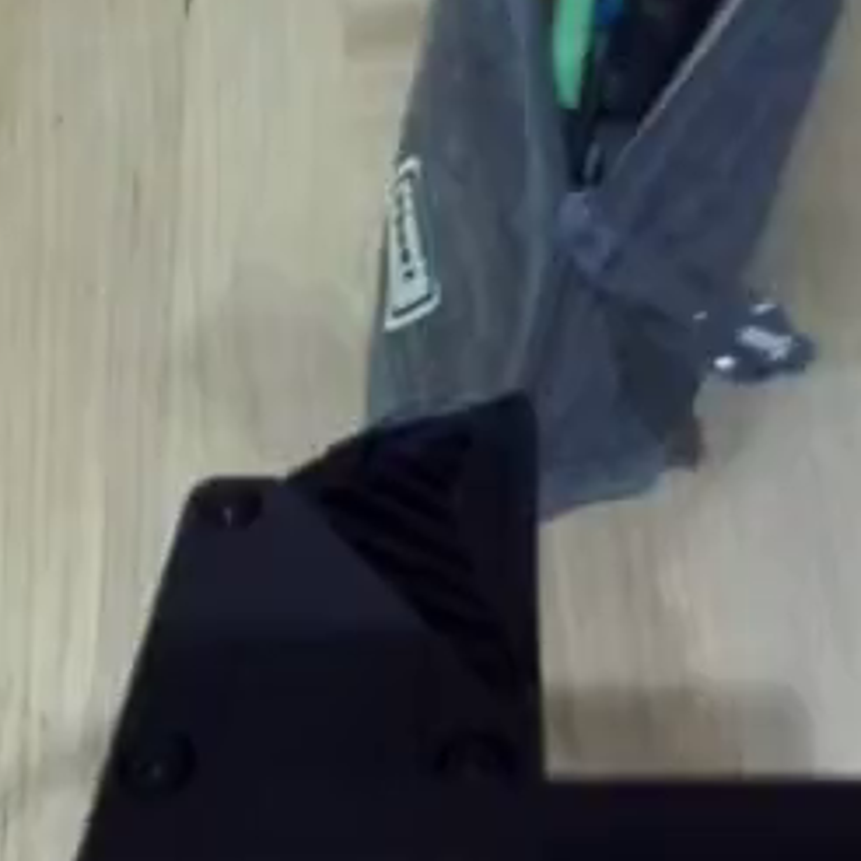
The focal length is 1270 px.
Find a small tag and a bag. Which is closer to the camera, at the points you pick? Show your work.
Small tag: at (407, 288), depth ≈ 29.4 cm
Bag: at (565, 295), depth ≈ 24.7 cm
Compare the depths: 24.7 < 29.4
Closer: bag
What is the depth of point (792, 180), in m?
0.353
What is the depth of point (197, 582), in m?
0.145
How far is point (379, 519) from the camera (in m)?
0.165
